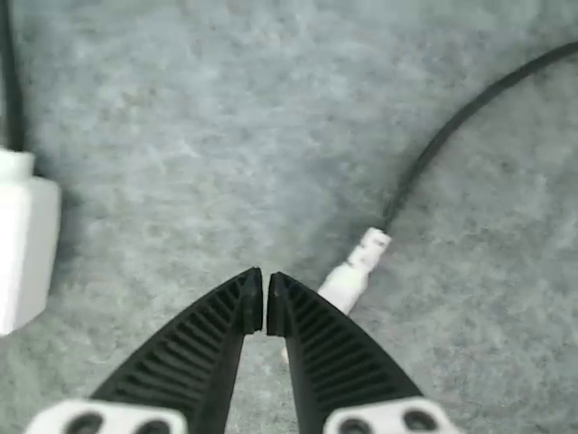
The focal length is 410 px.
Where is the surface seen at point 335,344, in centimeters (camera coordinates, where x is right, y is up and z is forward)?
(1.2, -3.1, 9.7)

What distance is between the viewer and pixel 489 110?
0.13 meters

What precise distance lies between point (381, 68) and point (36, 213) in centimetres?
12.5

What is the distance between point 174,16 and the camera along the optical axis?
12.8 cm

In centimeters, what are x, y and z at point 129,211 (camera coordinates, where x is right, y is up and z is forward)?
(-5.6, 0.1, 14.8)

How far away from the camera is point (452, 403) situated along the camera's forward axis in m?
0.17

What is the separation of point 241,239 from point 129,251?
0.138ft

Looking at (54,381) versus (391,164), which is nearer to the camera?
(391,164)

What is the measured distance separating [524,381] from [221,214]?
0.448 feet

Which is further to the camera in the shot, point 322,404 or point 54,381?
point 54,381

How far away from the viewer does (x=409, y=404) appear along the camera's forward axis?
7.5cm

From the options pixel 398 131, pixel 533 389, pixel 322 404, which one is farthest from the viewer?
pixel 533 389

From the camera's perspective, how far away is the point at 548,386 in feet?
0.54

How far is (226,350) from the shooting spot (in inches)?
3.85

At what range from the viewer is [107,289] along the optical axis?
15.8 cm

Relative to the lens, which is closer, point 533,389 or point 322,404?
point 322,404

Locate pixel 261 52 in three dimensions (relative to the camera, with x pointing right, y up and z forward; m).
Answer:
(-0.007, 0.051, 0.131)

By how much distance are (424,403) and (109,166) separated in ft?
0.40

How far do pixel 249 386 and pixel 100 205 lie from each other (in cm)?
9.2

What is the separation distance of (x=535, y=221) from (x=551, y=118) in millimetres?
35

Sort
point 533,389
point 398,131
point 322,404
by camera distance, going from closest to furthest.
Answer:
point 322,404, point 398,131, point 533,389

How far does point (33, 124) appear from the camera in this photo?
5.50 inches

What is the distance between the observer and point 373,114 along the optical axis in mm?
135
